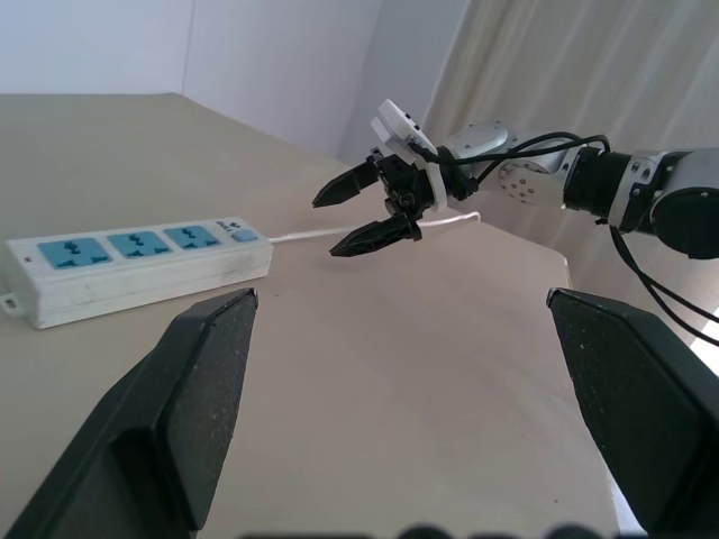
Measured from the camera, pixel (370, 300) is 16.3 inches away.
The strip at (136, 263) appears at a camera distance of 11.4 inches.
Between pixel (389, 128) and pixel (491, 456), the lens is nearest to pixel (491, 456).
Pixel (688, 401) appears at a camera distance of 2.4 inches.
Between the strip at (136, 263) and pixel (688, 401), the distance is 11.8 inches.
The estimated depth of pixel (589, 168) from the camera is 14.8 inches.
The direct distance between pixel (491, 456) and pixel (384, 233) works out to 8.2 inches.
